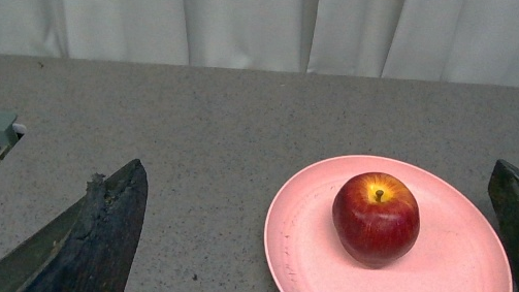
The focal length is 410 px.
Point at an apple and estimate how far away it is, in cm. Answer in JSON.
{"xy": [374, 209], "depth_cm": 35.7}
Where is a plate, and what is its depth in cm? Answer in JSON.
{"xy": [447, 290], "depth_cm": 37.2}
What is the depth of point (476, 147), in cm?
56.4
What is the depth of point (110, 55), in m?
0.697
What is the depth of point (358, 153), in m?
0.537
